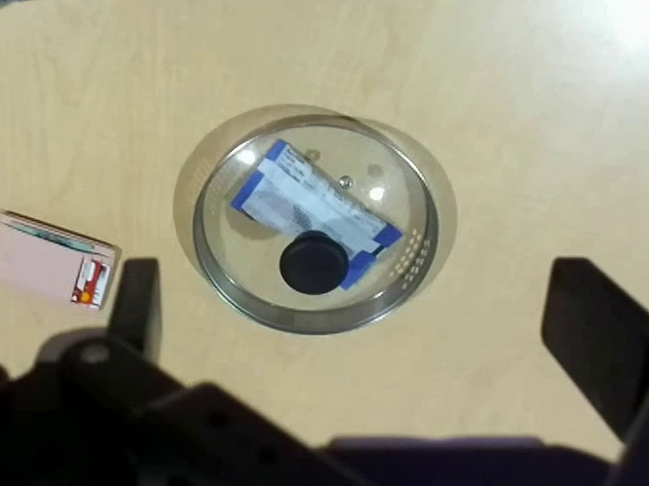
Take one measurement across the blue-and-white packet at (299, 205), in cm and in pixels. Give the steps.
Real size: about 13.5 cm
Edge pixels: (253, 169), (371, 263)
Apparent size = sqrt((371 - 253)^2 + (263 - 169)^2) = 151 px
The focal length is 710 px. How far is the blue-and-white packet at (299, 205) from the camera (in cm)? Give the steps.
Depth = focal length * real size / apparent size = 710 * 13.5 / 151 = 63.5 cm
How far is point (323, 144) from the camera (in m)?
0.594
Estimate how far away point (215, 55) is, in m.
0.569
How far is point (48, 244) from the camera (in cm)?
65.4
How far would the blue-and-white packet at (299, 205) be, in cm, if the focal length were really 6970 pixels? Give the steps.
Depth = focal length * real size / apparent size = 6970 * 13.5 / 151 = 623.1 cm
